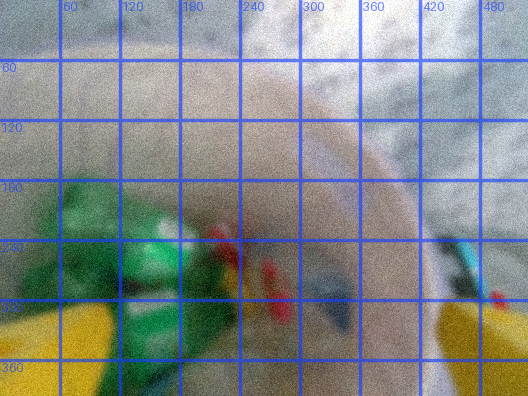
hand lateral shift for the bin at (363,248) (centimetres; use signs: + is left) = -6.8
